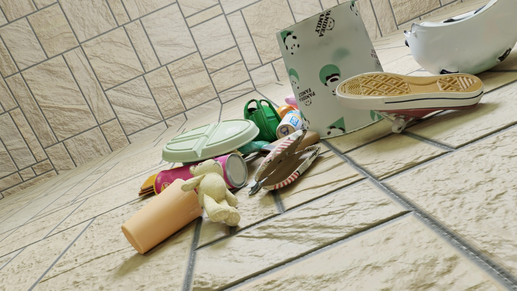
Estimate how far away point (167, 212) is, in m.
0.592
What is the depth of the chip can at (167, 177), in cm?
77.8
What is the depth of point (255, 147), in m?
0.877
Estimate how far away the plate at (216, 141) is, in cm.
84.5
